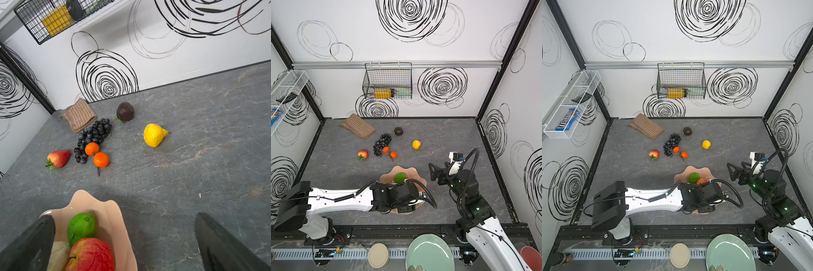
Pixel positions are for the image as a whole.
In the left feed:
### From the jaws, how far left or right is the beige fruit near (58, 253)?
11.1 centimetres to the left

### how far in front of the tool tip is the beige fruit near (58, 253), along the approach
8.6 centimetres

